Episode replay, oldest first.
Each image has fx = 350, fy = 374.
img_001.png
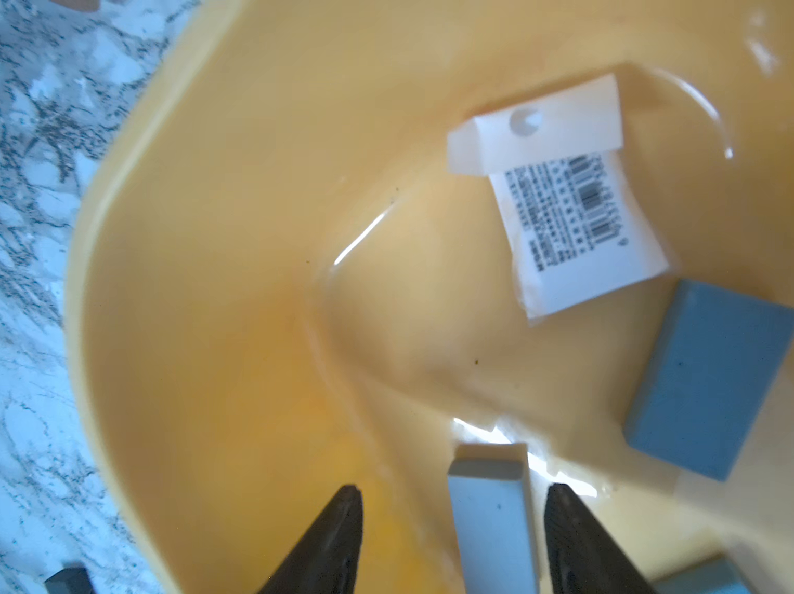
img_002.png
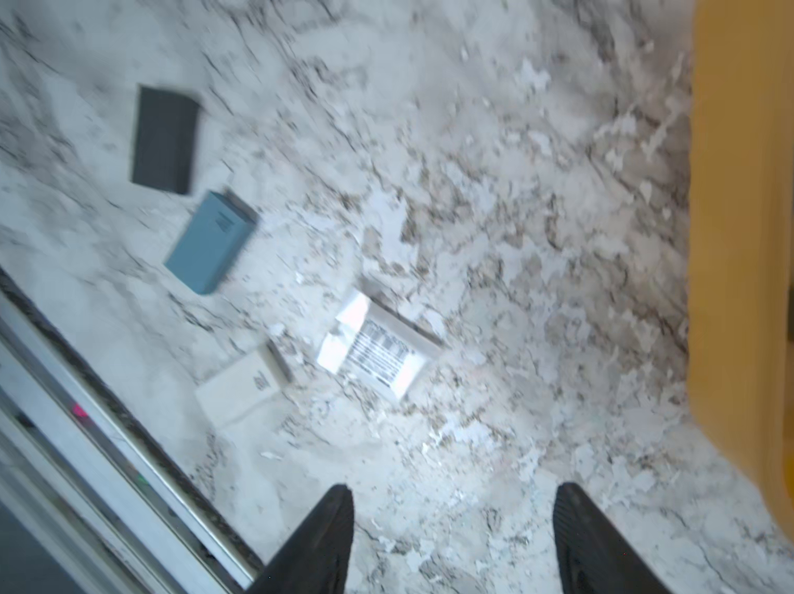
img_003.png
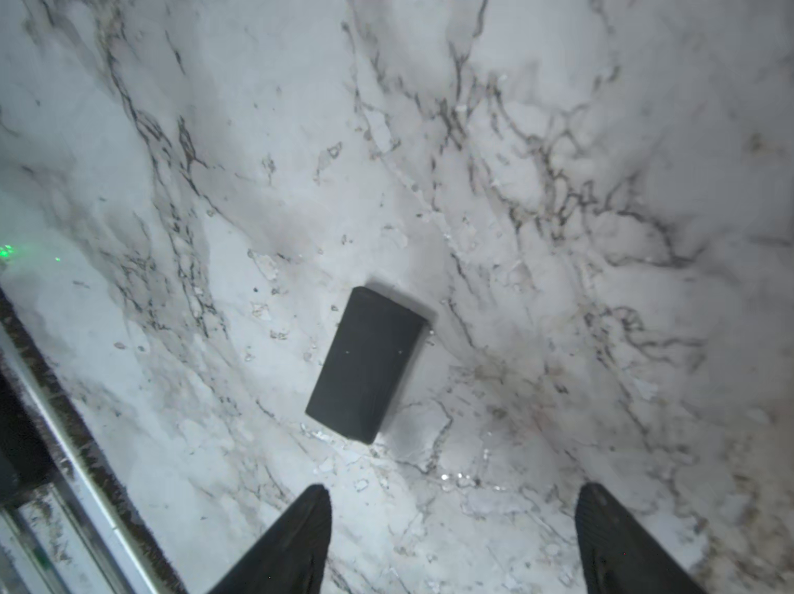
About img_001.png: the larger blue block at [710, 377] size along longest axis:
4 cm.
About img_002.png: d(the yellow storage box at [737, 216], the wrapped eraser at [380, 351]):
15 cm.
